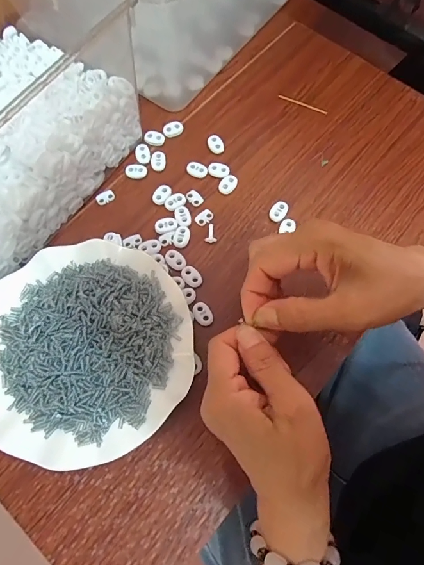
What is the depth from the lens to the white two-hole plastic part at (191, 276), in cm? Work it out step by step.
Edge pixels: (182, 268), (200, 285)
True size parallel to the image plane ≈ 2.3 cm
Size in pixels = √((200 - 182)² + (285 - 268)²) = 25 px
Focal length ≈ 360 px
Depth = focal length · true size / size in pixels = 360 · 2.3 / 25 = 33.1 cm
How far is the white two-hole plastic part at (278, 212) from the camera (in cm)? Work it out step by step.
Edge pixels: (278, 201), (278, 222)
True size parallel to the image plane ≈ 2.2 cm
Size in pixels = 222 - 201 = 21 px
Depth = focal length · true size / size in pixels = 360 · 2.2 / 21 = 37.7 cm
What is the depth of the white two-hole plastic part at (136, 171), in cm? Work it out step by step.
Edge pixels: (124, 171), (147, 171)
True size parallel to the image plane ≈ 2.5 cm
Size in pixels = 147 - 124 = 23 px
Depth = focal length · true size / size in pixels = 360 · 2.5 / 23 = 39.1 cm
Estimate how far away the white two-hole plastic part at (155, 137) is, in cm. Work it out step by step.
Edge pixels: (143, 138), (165, 138)
True size parallel to the image plane ≈ 2.4 cm
Size in pixels = 165 - 143 = 22 px
Depth = focal length · true size / size in pixels = 360 · 2.4 / 22 = 39.3 cm
